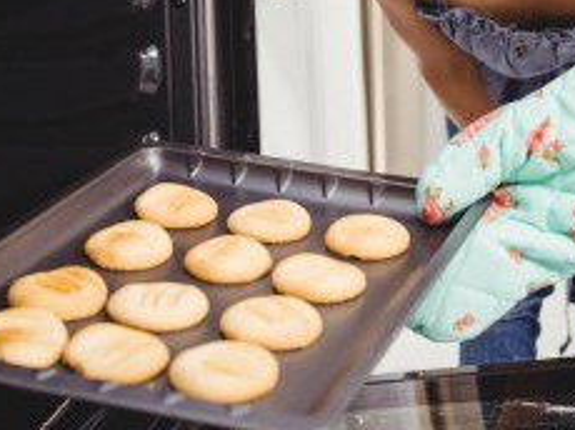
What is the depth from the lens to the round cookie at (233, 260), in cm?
88.2
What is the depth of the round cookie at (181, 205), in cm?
93.0
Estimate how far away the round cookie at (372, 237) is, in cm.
91.1
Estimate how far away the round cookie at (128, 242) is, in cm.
87.1
